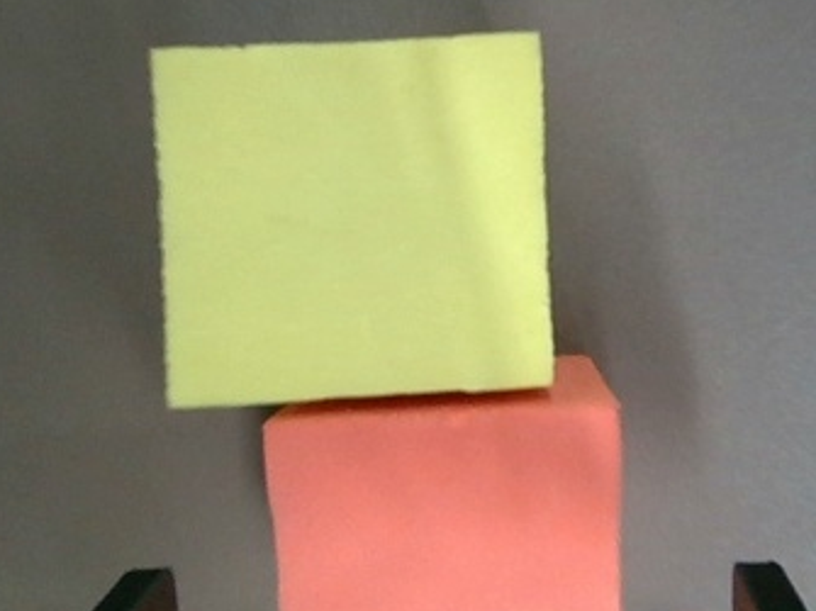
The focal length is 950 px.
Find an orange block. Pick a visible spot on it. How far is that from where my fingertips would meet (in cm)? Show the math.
Where the fingertips would meet: pixel (457, 580), depth ≈ 16.4 cm
Orange block: pixel (446, 524), depth ≈ 15.0 cm
Ahead = object depth - fingertip depth = 15.0 - 16.4 = -1.4 cm
Right of the fingertips ≈ -0.1 cm
Down from the fingertips ≈ -1.4 cm
Distance = sqrt(ahead^2 + right^2 + down^2) = sqrt((-1.4)^2 + (-0.1)^2 + (-1.4)^2) = 2.0 cm
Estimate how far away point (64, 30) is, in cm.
22.3
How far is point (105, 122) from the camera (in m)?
0.222
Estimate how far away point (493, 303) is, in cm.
15.4
